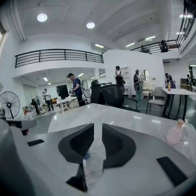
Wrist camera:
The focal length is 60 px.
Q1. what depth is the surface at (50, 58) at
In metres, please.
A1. Somewhere near 2.192 metres.

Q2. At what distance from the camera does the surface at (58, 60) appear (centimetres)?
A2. The camera is 235.6 centimetres from the surface at (58, 60).

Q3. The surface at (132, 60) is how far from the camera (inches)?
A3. That's 98.3 inches.

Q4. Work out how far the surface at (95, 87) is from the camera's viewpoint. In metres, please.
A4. It's 1.320 metres away.

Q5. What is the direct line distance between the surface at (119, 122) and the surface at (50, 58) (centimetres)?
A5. Approximately 394.8 centimetres.

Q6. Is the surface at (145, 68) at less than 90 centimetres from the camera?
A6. no

